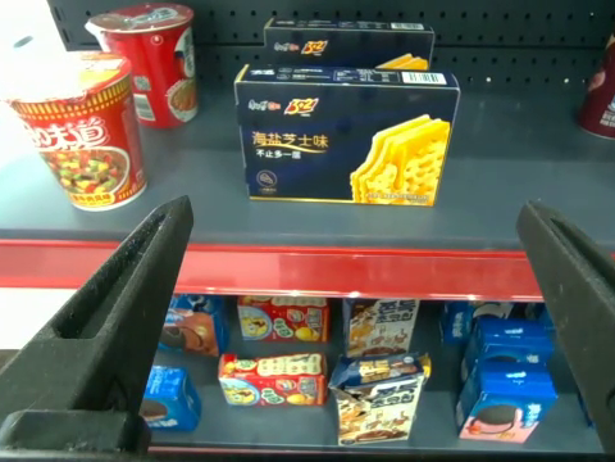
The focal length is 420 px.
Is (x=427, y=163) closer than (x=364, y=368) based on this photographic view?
Yes

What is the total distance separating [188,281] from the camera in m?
0.323

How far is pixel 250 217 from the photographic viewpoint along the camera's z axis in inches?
13.07

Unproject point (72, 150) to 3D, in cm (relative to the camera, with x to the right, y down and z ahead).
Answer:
(-16.7, -5.7, 30.2)

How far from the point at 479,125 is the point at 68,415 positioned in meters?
0.479

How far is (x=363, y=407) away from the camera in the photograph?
51.9 cm

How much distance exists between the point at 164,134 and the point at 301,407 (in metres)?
0.428

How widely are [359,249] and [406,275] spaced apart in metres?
0.041

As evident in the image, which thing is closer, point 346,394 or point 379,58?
point 379,58

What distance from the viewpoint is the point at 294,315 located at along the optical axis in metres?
0.669

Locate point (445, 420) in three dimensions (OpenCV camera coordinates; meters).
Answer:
(0.202, 0.276, 0.599)

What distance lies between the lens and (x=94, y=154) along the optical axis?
0.308 meters

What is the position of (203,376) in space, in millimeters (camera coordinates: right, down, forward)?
(-162, 227, 654)

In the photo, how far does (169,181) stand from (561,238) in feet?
1.078

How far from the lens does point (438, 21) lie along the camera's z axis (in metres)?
0.478

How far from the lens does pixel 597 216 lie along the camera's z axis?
0.337 metres

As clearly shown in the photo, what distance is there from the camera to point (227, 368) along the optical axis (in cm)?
60.3

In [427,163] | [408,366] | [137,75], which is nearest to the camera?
[427,163]

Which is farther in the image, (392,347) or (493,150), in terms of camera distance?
(392,347)

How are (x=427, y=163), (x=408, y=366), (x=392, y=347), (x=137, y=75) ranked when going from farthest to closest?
1. (x=392, y=347)
2. (x=408, y=366)
3. (x=137, y=75)
4. (x=427, y=163)

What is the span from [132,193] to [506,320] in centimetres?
52.7

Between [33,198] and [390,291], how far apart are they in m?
0.306

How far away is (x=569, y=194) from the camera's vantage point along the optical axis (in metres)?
0.360
